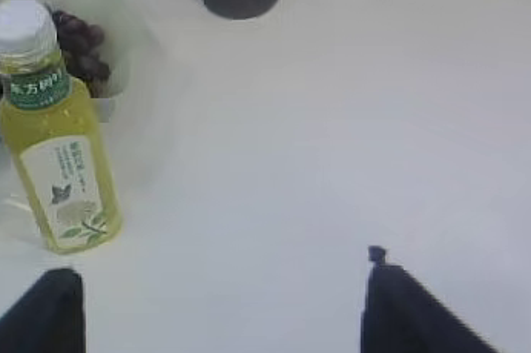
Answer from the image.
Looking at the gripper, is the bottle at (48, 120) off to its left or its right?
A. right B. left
B

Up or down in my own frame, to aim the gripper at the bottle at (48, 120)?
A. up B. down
B

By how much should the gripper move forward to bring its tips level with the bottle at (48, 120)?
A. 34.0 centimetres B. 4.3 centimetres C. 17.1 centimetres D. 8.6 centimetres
A

